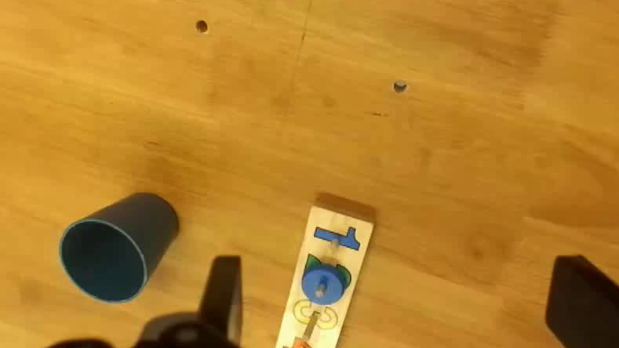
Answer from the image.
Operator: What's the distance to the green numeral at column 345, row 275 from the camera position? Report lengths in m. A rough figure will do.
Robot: About 0.48 m.
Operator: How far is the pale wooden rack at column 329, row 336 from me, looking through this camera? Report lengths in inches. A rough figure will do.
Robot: About 20 in.
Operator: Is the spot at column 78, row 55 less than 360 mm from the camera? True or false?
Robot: False.
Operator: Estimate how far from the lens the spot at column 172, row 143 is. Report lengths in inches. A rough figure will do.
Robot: About 19 in.
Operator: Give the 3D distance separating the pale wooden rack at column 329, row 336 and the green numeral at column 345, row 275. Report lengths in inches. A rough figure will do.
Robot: About 3 in.
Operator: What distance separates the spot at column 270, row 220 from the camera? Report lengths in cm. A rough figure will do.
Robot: About 50 cm.
